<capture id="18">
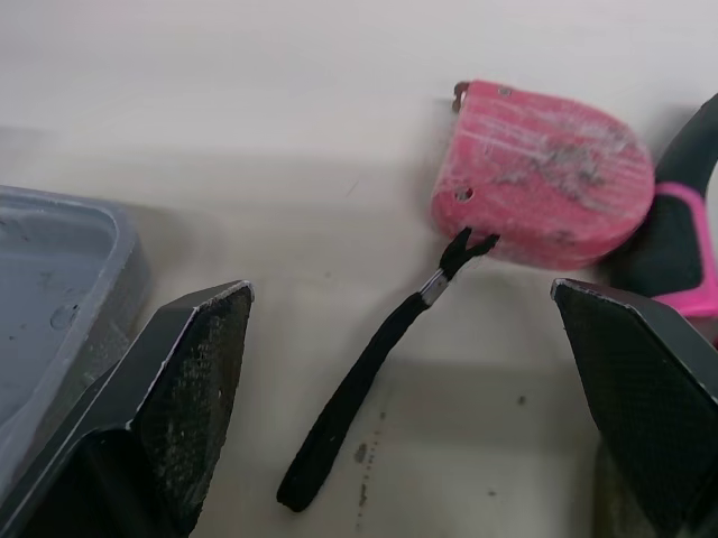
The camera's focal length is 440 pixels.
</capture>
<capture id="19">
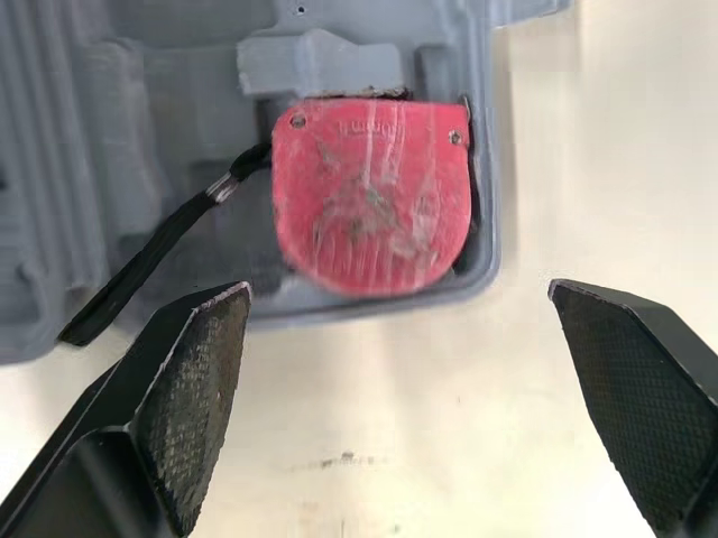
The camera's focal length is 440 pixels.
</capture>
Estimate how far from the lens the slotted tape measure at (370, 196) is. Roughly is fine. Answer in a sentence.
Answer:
In this image, the depth of the slotted tape measure at (370, 196) is roughly 5 inches.
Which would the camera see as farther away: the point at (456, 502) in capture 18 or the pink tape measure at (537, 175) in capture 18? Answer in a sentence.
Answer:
As for the point at (456, 502) in capture 18 and the pink tape measure at (537, 175) in capture 18, the farther away is the pink tape measure at (537, 175) in capture 18.
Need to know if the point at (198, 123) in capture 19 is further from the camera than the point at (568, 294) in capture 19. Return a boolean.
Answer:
True
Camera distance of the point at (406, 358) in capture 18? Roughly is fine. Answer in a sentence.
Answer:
The range from the camera to the point at (406, 358) in capture 18 is 4 inches.
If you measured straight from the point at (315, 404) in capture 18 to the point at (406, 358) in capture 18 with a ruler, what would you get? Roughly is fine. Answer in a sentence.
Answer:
The distance from the point at (315, 404) in capture 18 to the point at (406, 358) in capture 18 is 1 inch.
